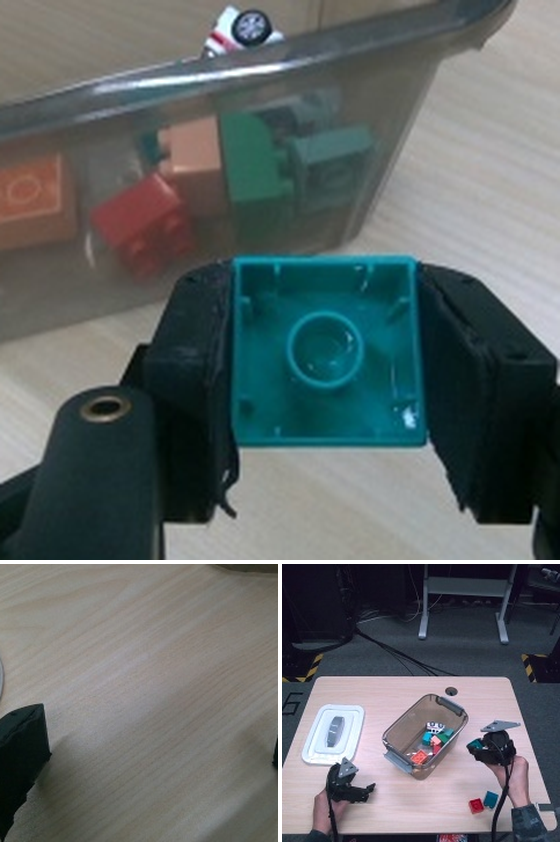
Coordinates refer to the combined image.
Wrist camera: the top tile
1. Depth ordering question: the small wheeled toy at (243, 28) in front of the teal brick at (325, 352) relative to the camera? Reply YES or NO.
NO.
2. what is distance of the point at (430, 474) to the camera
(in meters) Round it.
0.21 meters.
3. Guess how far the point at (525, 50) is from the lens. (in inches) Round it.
12 inches.
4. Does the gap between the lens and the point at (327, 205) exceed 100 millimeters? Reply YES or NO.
YES.
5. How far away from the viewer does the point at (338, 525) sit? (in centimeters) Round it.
20 centimeters.
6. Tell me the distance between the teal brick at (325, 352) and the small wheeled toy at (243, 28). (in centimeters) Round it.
19 centimeters.
